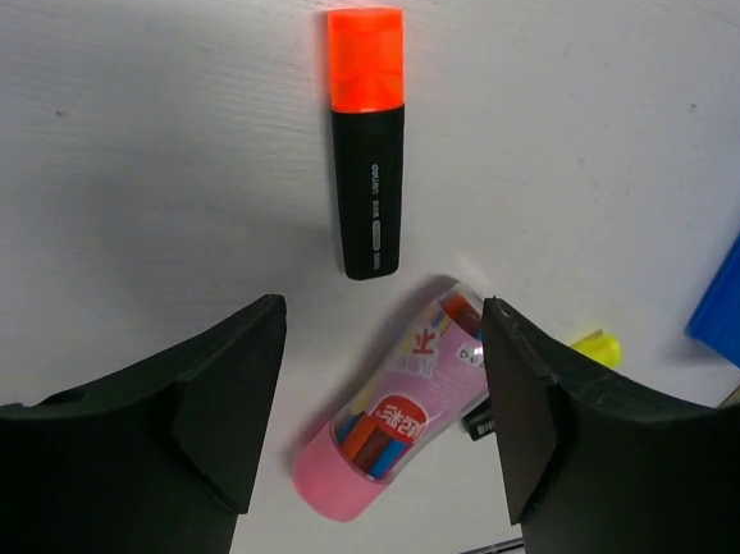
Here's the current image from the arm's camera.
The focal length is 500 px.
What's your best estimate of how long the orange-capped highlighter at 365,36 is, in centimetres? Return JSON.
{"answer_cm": 10.4}

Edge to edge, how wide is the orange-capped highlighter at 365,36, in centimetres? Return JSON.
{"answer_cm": 2.5}

